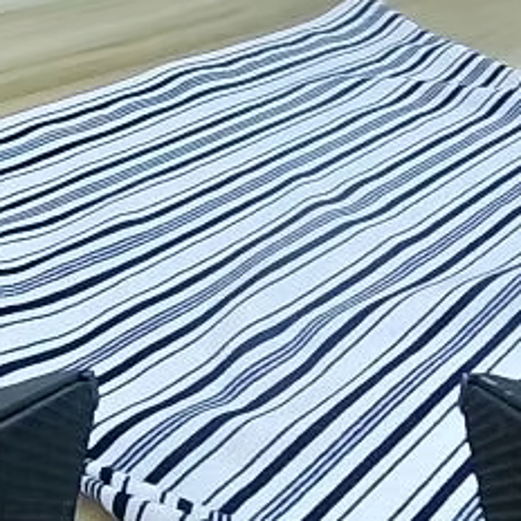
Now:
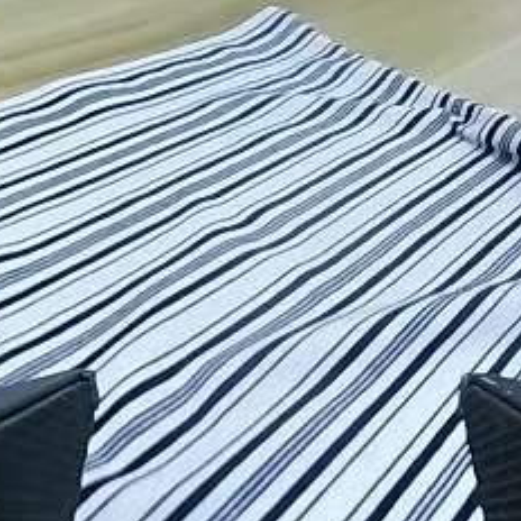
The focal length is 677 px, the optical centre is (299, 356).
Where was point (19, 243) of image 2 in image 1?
[139, 211]
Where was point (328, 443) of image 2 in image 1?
[427, 394]
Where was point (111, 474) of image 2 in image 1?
[234, 411]
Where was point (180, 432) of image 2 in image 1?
[292, 379]
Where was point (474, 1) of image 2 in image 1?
out of view
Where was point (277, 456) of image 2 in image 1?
[380, 403]
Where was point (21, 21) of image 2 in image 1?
[128, 10]
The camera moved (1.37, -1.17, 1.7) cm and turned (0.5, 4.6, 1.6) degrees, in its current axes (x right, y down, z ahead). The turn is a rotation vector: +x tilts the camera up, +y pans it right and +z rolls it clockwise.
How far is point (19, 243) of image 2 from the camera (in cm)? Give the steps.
Match in image 1: (139, 211)
Lens distortion: small
Corrected for the turn = (139, 211) rotated by (-0.5, -4.6, -1.6) degrees = (77, 219)
Shift in x = 77 - 19 = 58 px
Pixels from centre = 77 - 299 = -222 px
Depth = (focal length · move right - pixels from centre · move ahead) / shift = (677 · 1.37 - (-222) · 1.7) / 58 = (927.49 - (-377.4)) / 58 = 1304.89 / 58 = 22.5 cm
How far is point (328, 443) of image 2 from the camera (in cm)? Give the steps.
Match in image 1: (427, 394)
Lens distortion: small
Corrected for the turn = (427, 394) rotated by (-0.5, -4.6, -1.6) degrees = (373, 397)
Shift in y = 397 - 443 = -46 px
Pixels from centre = 397 - 356 = 41 px
Depth = (focal length · move down - pixels from centre · move ahead) / shift = (677 · (-1.17) - 41 · 1.7) / (-46) = (-792.09 - 69.7) / (-46) = -861.79 / (-46) = 18.7 cm
